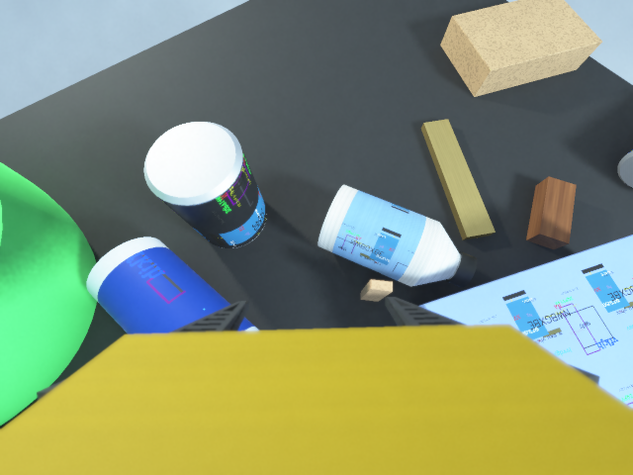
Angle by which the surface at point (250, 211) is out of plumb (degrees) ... 0 degrees
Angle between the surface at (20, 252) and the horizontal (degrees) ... 90 degrees
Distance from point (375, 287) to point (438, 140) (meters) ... 0.211 m
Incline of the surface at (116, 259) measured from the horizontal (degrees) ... 9 degrees
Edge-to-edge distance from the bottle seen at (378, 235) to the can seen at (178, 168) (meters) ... 0.065 m
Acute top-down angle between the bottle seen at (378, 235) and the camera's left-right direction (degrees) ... 25 degrees
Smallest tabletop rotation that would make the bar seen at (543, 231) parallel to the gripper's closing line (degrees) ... 66 degrees
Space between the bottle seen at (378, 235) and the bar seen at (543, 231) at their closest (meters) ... 0.083 m
